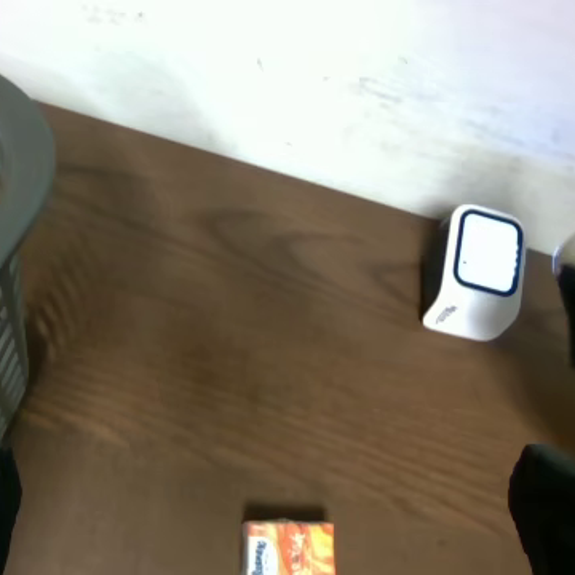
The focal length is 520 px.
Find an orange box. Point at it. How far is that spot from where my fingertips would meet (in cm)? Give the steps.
Where the fingertips would meet: at (256, 472), depth ≈ 9.5 cm
Orange box: at (291, 548), depth ≈ 40.3 cm
Ahead = object depth − fingertip depth = 40.3 − 9.5 = 30.8 cm
Right of the fingertips ≈ 2.5 cm
Down from the fingertips ≈ 16.9 cm
Total distance = √(ahead² + right² + down²) = √(30.8² + 2.5² + 16.9²) = 35.2 cm
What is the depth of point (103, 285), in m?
0.511
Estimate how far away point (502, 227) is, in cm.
54.5
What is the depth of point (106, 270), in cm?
52.0
